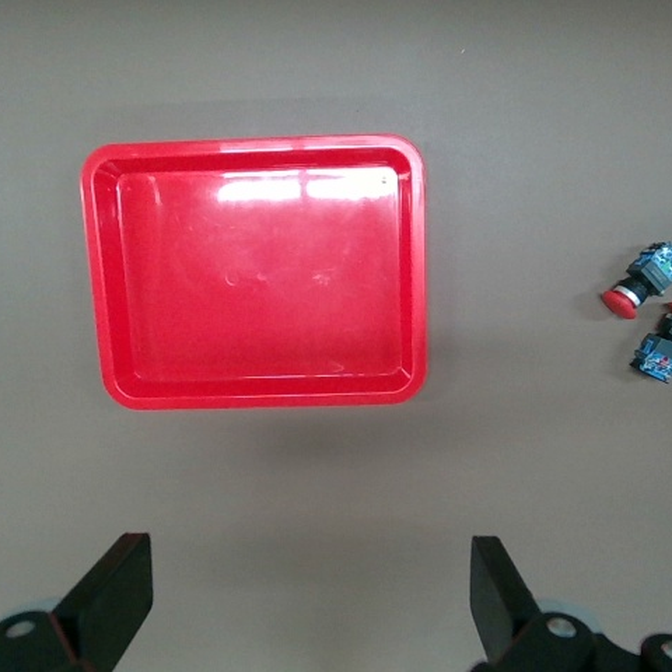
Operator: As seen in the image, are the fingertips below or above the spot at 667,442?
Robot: In the image, the fingertips are below the spot at 667,442.
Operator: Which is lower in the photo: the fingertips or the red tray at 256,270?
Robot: In the photo, the fingertips appear lower than the red tray at 256,270.
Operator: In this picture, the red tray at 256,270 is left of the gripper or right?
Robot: Left, no doubt.
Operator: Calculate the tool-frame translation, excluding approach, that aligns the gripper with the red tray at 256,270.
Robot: You'd move 8.4 cm left and 10.1 cm up.
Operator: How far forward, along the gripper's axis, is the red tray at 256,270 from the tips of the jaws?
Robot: 40.6 cm from the fingertips.
